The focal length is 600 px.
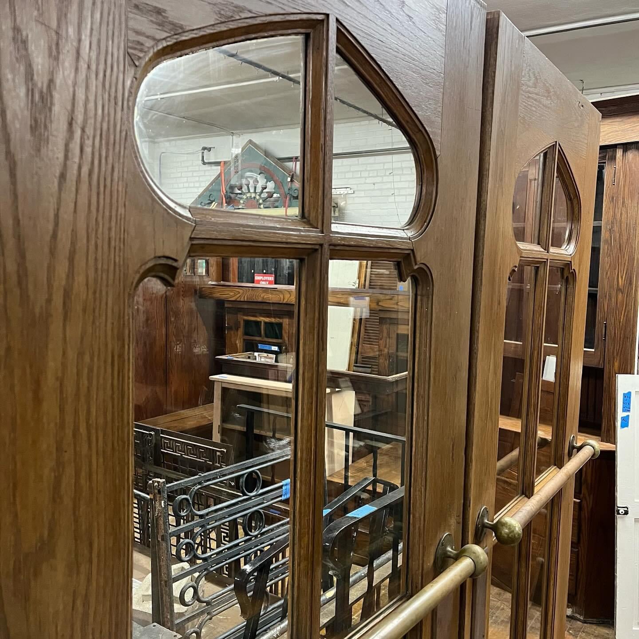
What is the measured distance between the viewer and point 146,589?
0.46 m

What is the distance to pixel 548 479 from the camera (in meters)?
1.14

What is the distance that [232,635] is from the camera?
0.54m

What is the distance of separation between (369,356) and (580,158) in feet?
2.39

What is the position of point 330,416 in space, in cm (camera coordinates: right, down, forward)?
(1, 10, 62)

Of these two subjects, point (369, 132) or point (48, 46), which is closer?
point (48, 46)

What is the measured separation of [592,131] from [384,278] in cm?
76

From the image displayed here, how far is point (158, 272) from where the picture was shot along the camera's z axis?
0.42 metres

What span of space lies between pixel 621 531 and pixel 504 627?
53.3 inches

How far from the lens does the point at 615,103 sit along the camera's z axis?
2.45 m

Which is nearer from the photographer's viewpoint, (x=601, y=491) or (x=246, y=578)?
(x=246, y=578)

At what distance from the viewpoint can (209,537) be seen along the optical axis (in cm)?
54

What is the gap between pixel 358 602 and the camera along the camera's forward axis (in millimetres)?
683

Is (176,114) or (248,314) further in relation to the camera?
(248,314)

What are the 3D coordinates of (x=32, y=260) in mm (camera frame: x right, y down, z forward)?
(-163, -33, 340)

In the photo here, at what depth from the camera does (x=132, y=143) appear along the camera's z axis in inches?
15.2

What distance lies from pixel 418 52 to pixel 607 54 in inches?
94.0

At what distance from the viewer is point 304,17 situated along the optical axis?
501 millimetres

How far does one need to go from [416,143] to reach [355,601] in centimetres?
52

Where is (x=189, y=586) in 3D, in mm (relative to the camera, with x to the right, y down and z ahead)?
(-114, 234, 525)

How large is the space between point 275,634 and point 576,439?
955mm

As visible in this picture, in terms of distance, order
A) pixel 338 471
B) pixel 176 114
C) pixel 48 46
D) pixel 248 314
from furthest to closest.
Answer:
pixel 338 471
pixel 248 314
pixel 176 114
pixel 48 46

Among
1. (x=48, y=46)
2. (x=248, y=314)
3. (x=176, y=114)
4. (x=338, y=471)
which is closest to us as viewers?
(x=48, y=46)
